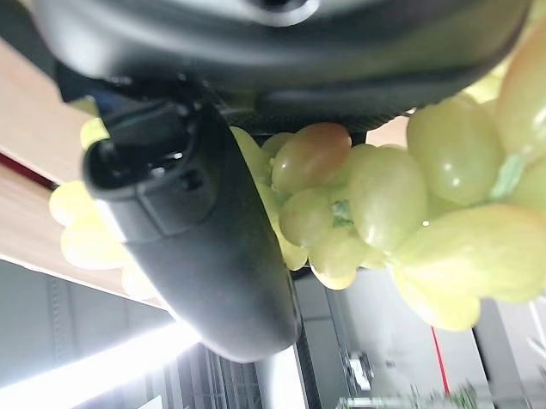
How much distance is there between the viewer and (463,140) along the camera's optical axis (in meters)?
0.07

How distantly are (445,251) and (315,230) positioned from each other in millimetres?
38

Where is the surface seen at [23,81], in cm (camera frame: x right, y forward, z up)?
(-15.0, 15.3, 7.4)

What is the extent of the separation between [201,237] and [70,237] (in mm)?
65

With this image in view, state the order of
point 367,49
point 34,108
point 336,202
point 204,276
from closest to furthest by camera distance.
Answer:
point 367,49 < point 204,276 < point 336,202 < point 34,108

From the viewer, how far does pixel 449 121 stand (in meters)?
0.08

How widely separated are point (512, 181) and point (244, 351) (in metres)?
0.10

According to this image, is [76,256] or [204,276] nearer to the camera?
[204,276]

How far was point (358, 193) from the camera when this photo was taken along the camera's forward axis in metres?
0.08

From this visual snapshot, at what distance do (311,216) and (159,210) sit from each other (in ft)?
0.16

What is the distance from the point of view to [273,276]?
0.260 feet

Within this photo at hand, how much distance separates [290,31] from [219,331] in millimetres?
79

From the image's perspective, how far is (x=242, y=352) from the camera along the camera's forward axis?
8.9 cm

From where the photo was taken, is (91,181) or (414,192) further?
(414,192)

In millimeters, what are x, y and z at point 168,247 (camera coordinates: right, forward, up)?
(-25, 61, -10)

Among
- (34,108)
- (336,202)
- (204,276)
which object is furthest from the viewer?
(34,108)

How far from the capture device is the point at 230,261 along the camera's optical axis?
67 mm

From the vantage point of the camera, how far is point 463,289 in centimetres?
7.4

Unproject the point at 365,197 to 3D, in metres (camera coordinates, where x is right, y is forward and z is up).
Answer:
(0.028, 0.081, 0.002)

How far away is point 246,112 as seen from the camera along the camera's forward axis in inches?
2.63

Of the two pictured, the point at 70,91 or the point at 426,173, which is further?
the point at 426,173

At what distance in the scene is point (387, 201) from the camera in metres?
0.08

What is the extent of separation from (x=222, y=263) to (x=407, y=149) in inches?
2.65
